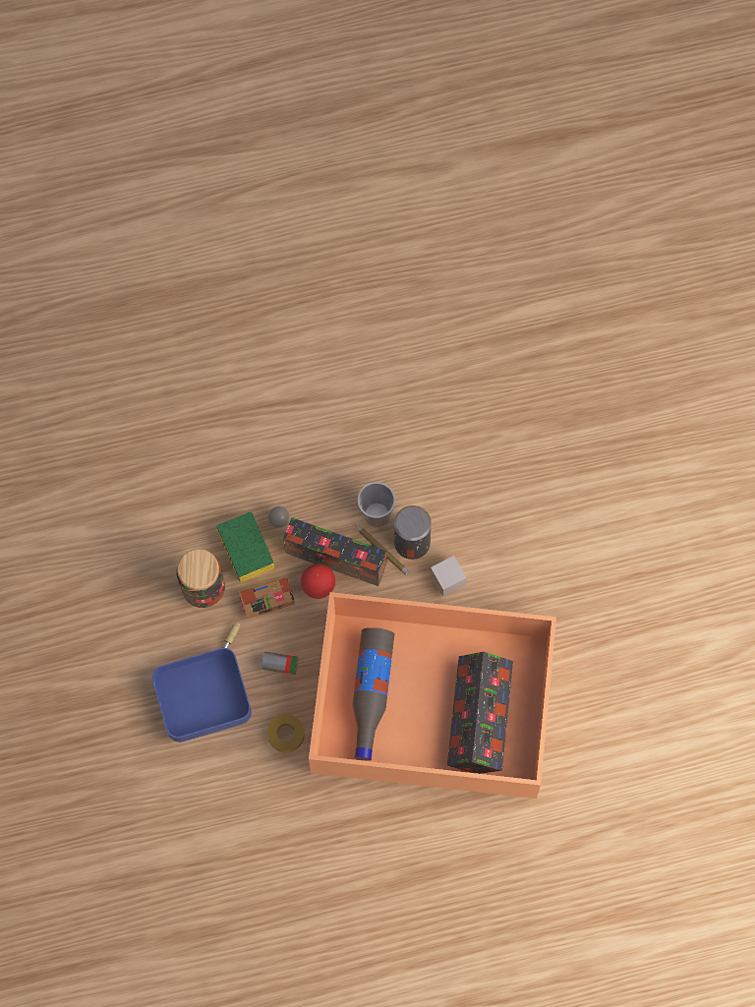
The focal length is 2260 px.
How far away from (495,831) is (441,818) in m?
0.097

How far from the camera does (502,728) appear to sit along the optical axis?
3964 millimetres

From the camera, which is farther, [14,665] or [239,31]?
[239,31]

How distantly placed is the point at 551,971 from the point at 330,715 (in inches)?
23.18

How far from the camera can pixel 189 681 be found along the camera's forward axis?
4.054m

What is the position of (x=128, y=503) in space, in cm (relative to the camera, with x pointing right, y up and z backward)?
(-45.8, -0.1, -416.3)

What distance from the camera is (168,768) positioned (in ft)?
13.148

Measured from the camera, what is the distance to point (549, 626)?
4002mm

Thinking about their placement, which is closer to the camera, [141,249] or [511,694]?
[511,694]

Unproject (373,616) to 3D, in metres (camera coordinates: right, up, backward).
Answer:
(-0.008, -0.202, -4.070)

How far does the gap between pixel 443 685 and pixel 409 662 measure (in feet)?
0.247

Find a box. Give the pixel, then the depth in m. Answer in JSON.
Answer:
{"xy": [334, 552], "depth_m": 4.035}

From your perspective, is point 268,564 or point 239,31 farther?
point 239,31

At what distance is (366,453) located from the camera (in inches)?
164.97

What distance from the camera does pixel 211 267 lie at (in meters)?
4.311

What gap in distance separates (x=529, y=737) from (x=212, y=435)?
0.811 metres

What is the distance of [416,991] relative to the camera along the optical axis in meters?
3.882

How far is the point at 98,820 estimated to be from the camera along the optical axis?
397.9 centimetres
